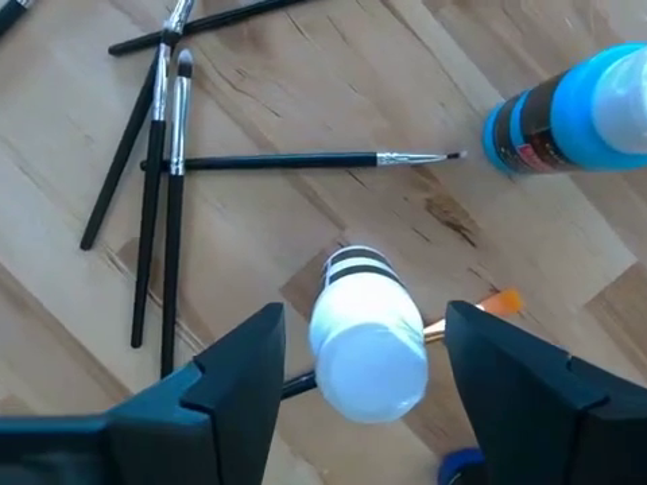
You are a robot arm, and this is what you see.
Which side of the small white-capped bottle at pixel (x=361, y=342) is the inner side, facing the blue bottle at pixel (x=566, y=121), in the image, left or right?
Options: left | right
right
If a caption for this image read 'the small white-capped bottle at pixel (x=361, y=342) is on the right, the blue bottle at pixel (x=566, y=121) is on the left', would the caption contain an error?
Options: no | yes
yes
